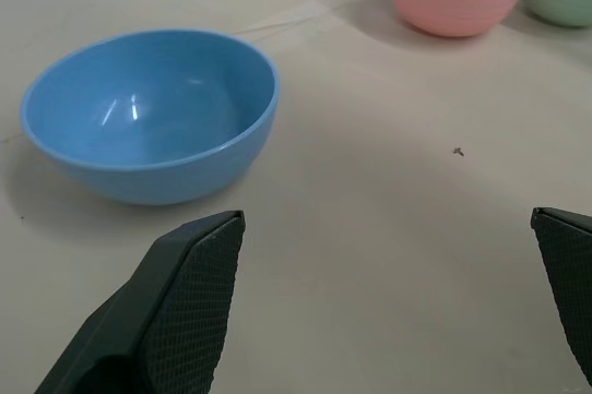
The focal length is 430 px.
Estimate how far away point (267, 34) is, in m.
0.392
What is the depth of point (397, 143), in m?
0.297
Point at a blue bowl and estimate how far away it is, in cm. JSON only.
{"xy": [152, 109], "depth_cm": 28.7}
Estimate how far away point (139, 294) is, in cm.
6.5
